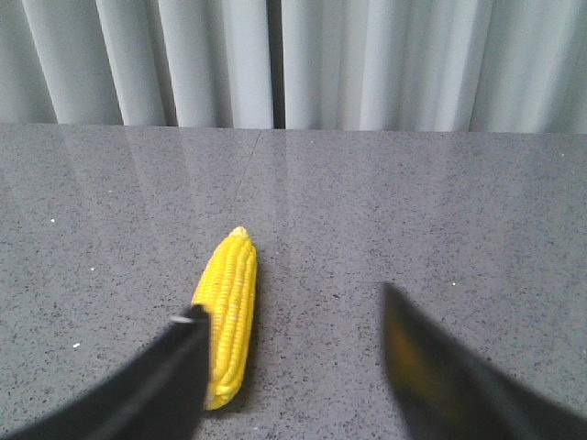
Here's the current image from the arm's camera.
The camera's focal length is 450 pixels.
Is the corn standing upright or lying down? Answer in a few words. Lying down
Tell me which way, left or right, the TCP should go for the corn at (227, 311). Left.
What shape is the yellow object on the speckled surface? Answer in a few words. Long and rounded, tapering at one end
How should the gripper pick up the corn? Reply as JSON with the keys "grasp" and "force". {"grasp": "close the fingers across its narrow width, near the middle", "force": "gentle but firm"}
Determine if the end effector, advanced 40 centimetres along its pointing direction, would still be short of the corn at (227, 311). No.
